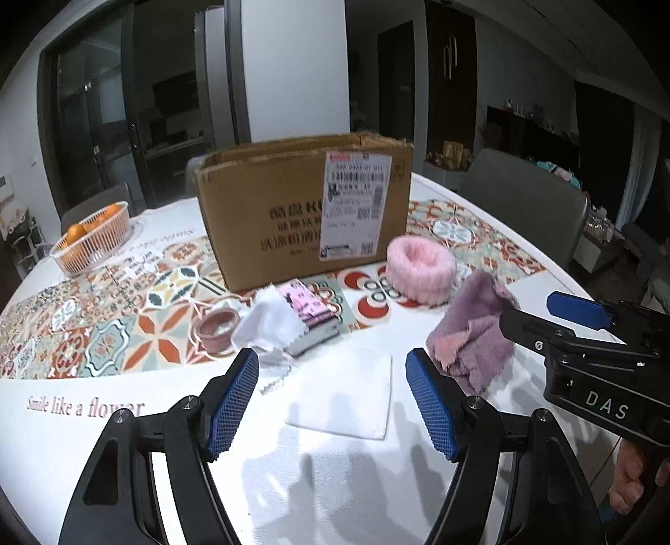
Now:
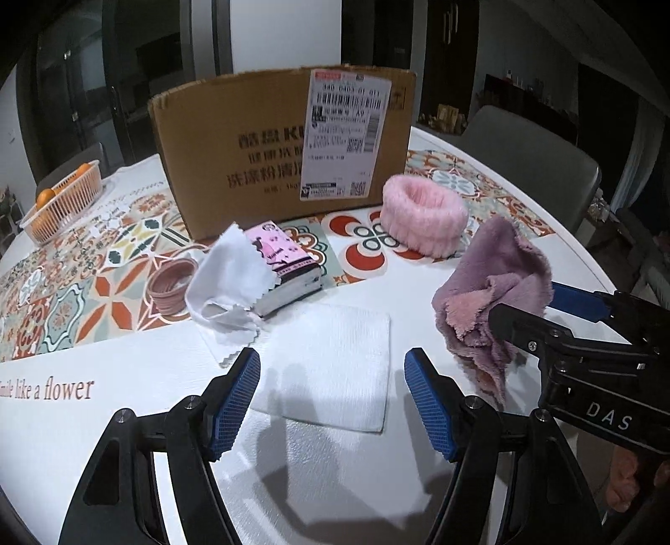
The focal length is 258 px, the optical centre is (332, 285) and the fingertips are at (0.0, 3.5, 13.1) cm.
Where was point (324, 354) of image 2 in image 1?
[340, 383]
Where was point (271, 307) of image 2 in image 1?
[300, 348]
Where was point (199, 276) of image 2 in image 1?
[244, 324]
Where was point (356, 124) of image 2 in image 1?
[364, 196]
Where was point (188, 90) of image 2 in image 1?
[228, 169]
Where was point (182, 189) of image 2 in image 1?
[223, 250]
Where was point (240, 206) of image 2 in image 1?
[271, 264]
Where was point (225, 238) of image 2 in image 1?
[264, 296]
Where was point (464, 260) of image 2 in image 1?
[451, 308]
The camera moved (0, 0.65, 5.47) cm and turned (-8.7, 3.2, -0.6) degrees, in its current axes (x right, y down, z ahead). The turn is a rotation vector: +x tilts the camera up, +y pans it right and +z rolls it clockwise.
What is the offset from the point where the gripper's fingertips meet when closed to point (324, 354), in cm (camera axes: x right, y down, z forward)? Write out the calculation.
Match in image 1: (340, 383)
Lens distortion: too large to triangulate
Depth ≈ 15.6 cm
Right of the camera = (x - centre x) × depth / focal length = (324 - 332) × 15.6 / 258 = -0.5 cm
Down from the camera = (y - centre y) × depth / focal length = (354 - 285) × 15.6 / 258 = 4.2 cm
Offset = (right, down, depth) - fingertips = (-0.5, 4.2, 15.6) - (0.0, 3.5, 13.1) = (-0.5, 0.7, 2.5) cm
Between the fingers? no
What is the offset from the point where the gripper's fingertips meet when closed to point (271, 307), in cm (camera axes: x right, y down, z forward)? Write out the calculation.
Match in image 1: (300, 348)
Lens distortion: small
Without the rotation = (300, 348) rotated by (8.7, -3.2, 0.6) degrees = (286, 308)
Parallax in x = 286 - 271 = 15 px
Pixels from centre = 286 - 332 = -46 px
Depth = (focal length × move right - pixels from centre × move ahead) / parallax = (258 × 0 - (-46) × 5.47) / 15 = (0 - (-251.62)) / 15 = 251.62 / 15 = 16.8 cm
Right of the camera = (x - centre x) × depth / focal length = (271 - 332) × 16.8 / 258 = -4.0 cm
Down from the camera = (y - centre y) × depth / focal length = (307 - 285) × 16.8 / 258 = 1.4 cm
Offset = (right, down, depth) - fingertips = (-4.0, 1.4, 16.8) - (0.0, 3.5, 13.1) = (-4.0, -2.1, 3.7) cm
Between the fingers? no
